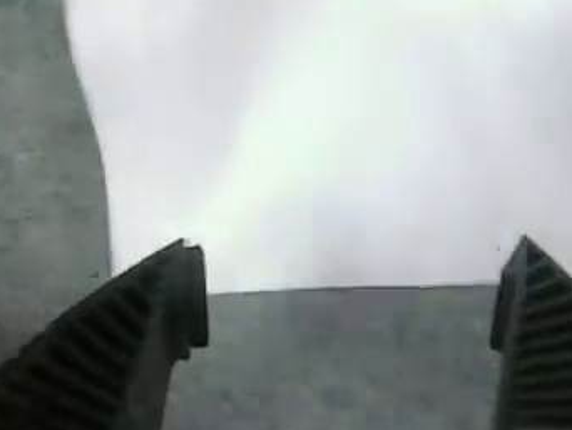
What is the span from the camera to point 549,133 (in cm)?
19.8

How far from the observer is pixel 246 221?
0.20 meters

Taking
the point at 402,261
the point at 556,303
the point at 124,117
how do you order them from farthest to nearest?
the point at 402,261 > the point at 124,117 > the point at 556,303

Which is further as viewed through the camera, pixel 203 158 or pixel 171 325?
pixel 203 158

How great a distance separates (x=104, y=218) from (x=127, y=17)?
0.171 ft

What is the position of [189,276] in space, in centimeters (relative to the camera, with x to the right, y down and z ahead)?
(-1.6, 1.0, 12.8)

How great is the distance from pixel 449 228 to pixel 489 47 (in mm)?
50

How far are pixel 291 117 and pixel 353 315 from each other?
0.06m

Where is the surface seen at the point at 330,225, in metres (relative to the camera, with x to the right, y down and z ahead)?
(0.012, 0.003, 0.201)

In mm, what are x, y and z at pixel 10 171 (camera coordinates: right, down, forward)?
(-67, -10, 181)

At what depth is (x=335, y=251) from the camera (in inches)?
8.09

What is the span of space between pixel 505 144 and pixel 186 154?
0.08 m

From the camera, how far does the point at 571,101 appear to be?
7.65 inches

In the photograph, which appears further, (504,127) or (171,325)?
(504,127)

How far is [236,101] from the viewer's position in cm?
18.1

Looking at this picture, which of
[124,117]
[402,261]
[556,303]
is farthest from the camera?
[402,261]

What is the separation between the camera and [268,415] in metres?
0.23

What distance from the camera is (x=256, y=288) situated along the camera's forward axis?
207mm

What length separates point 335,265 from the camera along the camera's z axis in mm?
207

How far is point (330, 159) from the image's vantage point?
7.56 inches

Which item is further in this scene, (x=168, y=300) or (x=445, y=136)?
(x=445, y=136)

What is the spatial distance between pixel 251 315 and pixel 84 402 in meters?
0.12

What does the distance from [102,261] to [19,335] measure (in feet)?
0.11
